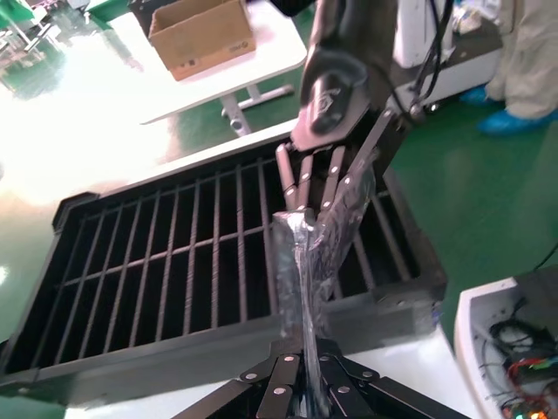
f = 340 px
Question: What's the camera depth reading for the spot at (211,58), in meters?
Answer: ~1.18 m.

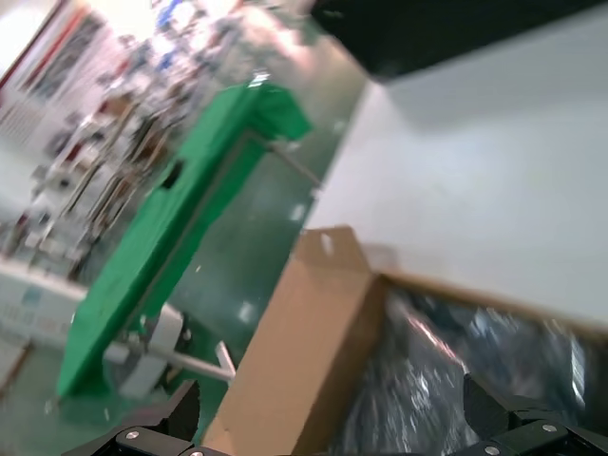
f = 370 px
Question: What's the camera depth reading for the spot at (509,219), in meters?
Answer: ~0.32 m.

